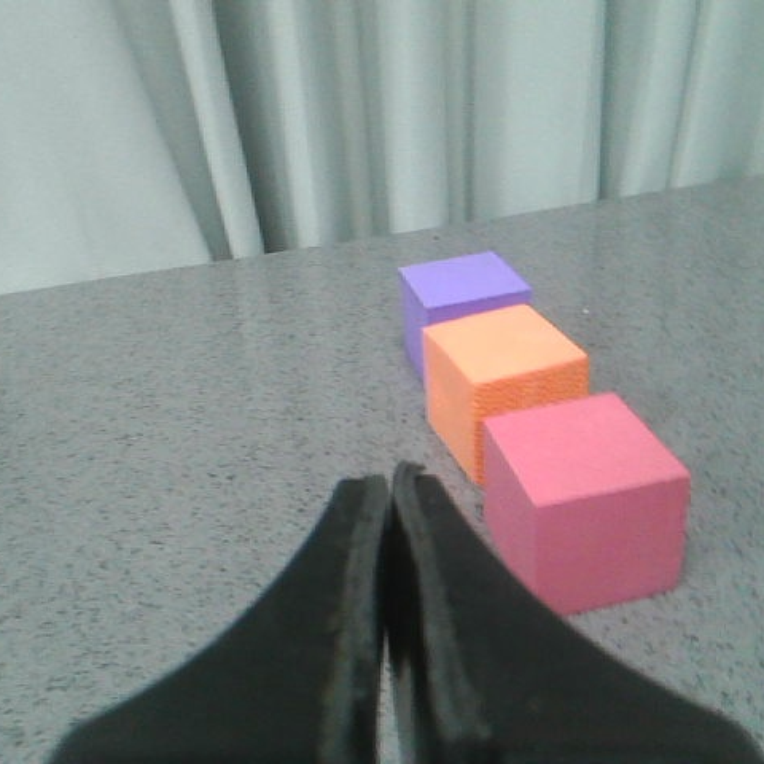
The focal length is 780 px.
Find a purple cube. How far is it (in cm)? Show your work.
Location: (443, 290)
Edges: (406, 326), (501, 259)
Apparent size = sqrt((501 - 406)^2 + (326 - 259)^2) = 116 px
Actual size: about 6.9 cm
Distance from the camera = focal length * actual size / apparent size = 780 * 6.9 / 116 = 46.4 cm
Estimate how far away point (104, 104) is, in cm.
59.5
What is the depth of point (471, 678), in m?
0.066
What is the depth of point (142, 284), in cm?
63.8
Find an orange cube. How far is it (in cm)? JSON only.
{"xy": [497, 362], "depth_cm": 36.4}
